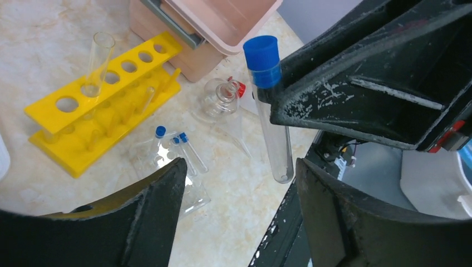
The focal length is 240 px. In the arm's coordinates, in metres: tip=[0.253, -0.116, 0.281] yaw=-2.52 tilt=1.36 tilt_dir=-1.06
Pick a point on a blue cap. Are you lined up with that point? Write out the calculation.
Blue cap: pixel (261, 48)
Where the gripper would land if it went straight down: (239, 164)
Gap right in the picture ≈ -0.033 m (as if seen from straight overhead; perspective puts the point's pixel right of the landing spot)
Gap up in the picture ≈ 0.015 m
Picture right, in the arm's axes = (cos(yaw), sin(yaw)) = (cos(-2.52), sin(-2.52)) = (-0.813, -0.582)
Picture up, in the arm's axes = (-sin(yaw), cos(yaw)) = (0.582, -0.813)
Move = gap right × picture right + gap up × picture up = -0.033 × (-0.813, -0.582) + 0.015 × (0.582, -0.813) = (0.036, 0.007) m
Target = tip + move = (0.253, -0.116) + (0.036, 0.007) = (0.289, -0.109) m
Length of the move = √(0.036² + 0.007²) = 0.037 m
Lined up (within 0.02 m)? 0.037 ≥ 0.02, so no
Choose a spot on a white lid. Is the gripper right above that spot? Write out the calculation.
White lid: pixel (4, 153)
Where the gripper would land if it went straight down: (239, 164)
Gap right in the picture ≈ -0.187 m
Gap up in the picture ≈ 0.054 m
Picture right, in the arm's axes = (cos(yaw), sin(yaw)) = (cos(-2.52), sin(-2.52)) = (-0.813, -0.582)
Picture up, in the arm's axes = (-sin(yaw), cos(yaw)) = (0.582, -0.813)
Move = gap right × picture right + gap up × picture up = -0.187 × (-0.813, -0.582) + 0.054 × (0.582, -0.813) = (0.183, 0.065) m
Target = tip + move = (0.253, -0.116) + (0.183, 0.065) = (0.436, -0.051) m
Length of the move = √(0.183² + 0.065²) = 0.194 m
Lined up (within 0.02 m)? 0.194 ≥ 0.02, so no
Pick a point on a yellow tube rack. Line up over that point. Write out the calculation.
Yellow tube rack: pixel (84, 129)
Where the gripper would land if it went straight down: (239, 164)
Gap right in the picture ≈ -0.117 m
Gap up in the picture ≈ 0.106 m
Picture right, in the arm's axes = (cos(yaw), sin(yaw)) = (cos(-2.52), sin(-2.52)) = (-0.813, -0.582)
Picture up, in the arm's axes = (-sin(yaw), cos(yaw)) = (0.582, -0.813)
Move = gap right × picture right + gap up × picture up = -0.117 × (-0.813, -0.582) + 0.106 × (0.582, -0.813) = (0.157, -0.018) m
Target = tip + move = (0.253, -0.116) + (0.157, -0.018) = (0.410, -0.134) m
Length of the move = √(0.157² + (-0.018)²) = 0.158 m
Lined up before moving (within 0.02 m)? 0.158 ≥ 0.02, so no
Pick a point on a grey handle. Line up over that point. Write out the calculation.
Grey handle: pixel (192, 39)
Where the gripper would land if it went straight down: (239, 164)
Gap right in the picture ≈ -0.005 m
Gap up in the picture ≈ 0.246 m
Picture right, in the arm's axes = (cos(yaw), sin(yaw)) = (cos(-2.52), sin(-2.52)) = (-0.813, -0.582)
Picture up, in the arm's axes = (-sin(yaw), cos(yaw)) = (0.582, -0.813)
Move = gap right × picture right + gap up × picture up = -0.005 × (-0.813, -0.582) + 0.246 × (0.582, -0.813) = (0.147, -0.197) m
Target = tip + move = (0.253, -0.116) + (0.147, -0.197) = (0.400, -0.313) m
Length of the move = √(0.147² + (-0.197)²) = 0.246 m
Lined up before moving (within 0.02 m)? 0.246 ≥ 0.02, so no
